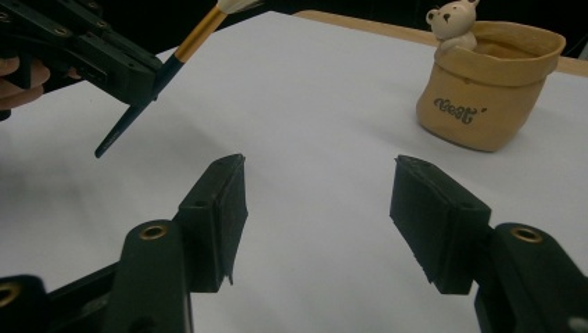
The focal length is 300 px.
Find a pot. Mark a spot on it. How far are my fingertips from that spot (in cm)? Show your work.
Where the fingertips would meet: at (317, 184), depth ≈ 11.2 cm
Pot: at (486, 97), depth ≈ 21.1 cm
Ahead = object depth − fingertip depth = 21.1 − 11.2 = 9.9 cm
Right of the fingertips ≈ 12.7 cm
Down from the fingertips ≈ -5.5 cm
Distance = √(ahead² + right² + down²) = √(9.9² + 12.7² + (-5.5)²) = 17.0 cm
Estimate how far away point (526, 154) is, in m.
0.23
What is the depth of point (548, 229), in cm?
18.5
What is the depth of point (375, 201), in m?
0.22
